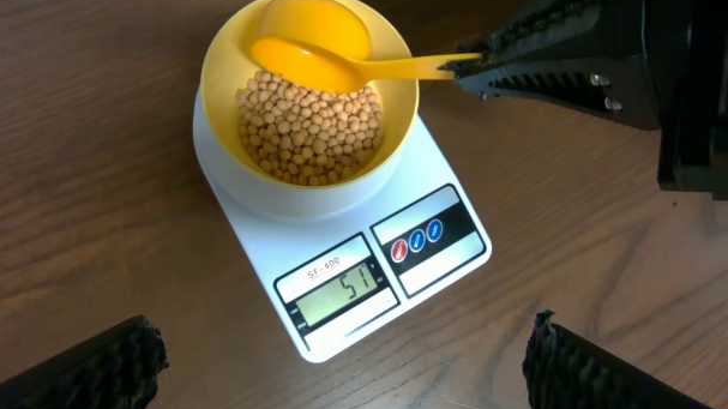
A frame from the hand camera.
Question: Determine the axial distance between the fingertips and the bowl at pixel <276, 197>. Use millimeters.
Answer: 130mm

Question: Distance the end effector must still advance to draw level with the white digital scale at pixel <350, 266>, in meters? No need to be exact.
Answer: 0.14m

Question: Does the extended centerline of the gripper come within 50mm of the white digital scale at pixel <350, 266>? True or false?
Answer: false

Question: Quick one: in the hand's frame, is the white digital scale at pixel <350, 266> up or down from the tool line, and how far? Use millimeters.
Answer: down: 75mm

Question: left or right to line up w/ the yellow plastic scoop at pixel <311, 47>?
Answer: left

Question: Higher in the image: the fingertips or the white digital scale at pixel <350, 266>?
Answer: the white digital scale at pixel <350, 266>

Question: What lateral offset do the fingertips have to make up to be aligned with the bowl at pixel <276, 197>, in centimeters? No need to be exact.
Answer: left: 4cm

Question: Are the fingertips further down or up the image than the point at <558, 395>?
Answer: up

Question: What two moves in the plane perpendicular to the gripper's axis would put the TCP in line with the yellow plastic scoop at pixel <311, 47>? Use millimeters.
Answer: left: 16mm / up: 60mm

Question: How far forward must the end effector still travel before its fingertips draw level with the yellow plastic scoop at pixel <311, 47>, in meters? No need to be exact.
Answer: 0.13m

